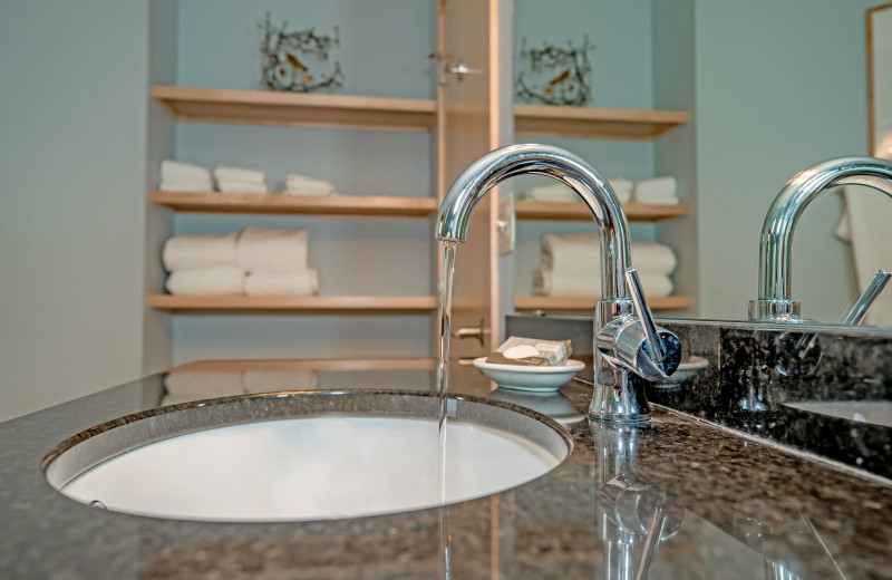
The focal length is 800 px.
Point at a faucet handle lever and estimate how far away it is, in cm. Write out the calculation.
Pixel: (645, 316)
Edges: (629, 268), (660, 363)
Size in pixels = sqrt((660 - 629)^2 + (363 - 268)^2) = 100 px
True size ≈ 7.2 cm
Depth = focal length * true size / size in pixels = 800 * 7.2 / 100 = 57.6 cm
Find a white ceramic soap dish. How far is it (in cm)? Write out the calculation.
Pixel: (530, 375)
Edges: (474, 365), (584, 367)
Size in pixels = sqrt((584 - 474)^2 + (367 - 365)^2) = 110 px
True size ≈ 10.9 cm
Depth = focal length * true size / size in pixels = 800 * 10.9 / 110 = 79.3 cm
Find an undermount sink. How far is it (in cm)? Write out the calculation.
Pixel: (302, 454)
Edges: (44, 467), (570, 445)
Size in pixels = sqrt((570 - 44)^2 + (467 - 445)^2) = 526 px
True size ≈ 49.1 cm
Depth = focal length * true size / size in pixels = 800 * 49.1 / 526 = 74.7 cm
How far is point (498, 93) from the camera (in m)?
1.16
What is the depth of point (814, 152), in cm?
60.9
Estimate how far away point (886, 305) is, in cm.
55.0
